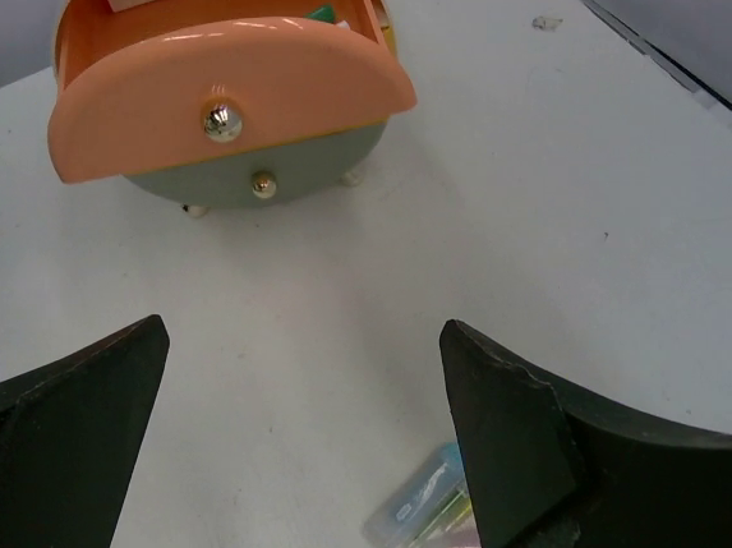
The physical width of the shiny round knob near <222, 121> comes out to 1.9cm.
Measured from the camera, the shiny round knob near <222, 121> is 25.6cm away.
